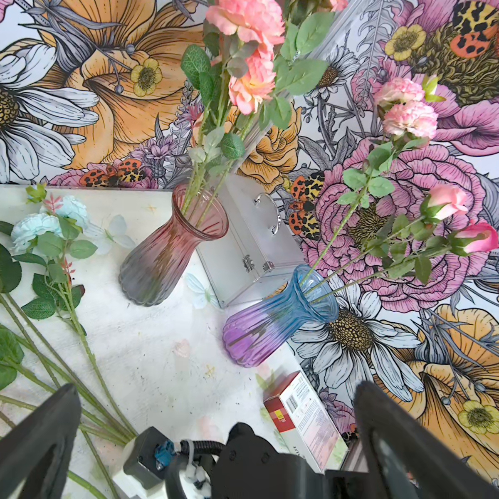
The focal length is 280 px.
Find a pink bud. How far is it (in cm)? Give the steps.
Position in the image: (447, 196)
Edges: (445, 184), (448, 217)
Size in pixels = √((448 - 445)² + (217 - 184)²) = 33 px
True size ≈ 5.2 cm
Depth = focal length × true size / size in pixels = 280 × 5.2 / 33 = 44.1 cm
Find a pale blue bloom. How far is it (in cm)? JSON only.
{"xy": [36, 224], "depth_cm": 42.2}
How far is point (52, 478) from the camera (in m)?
0.08
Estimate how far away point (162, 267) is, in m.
0.46
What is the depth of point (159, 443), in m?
0.27
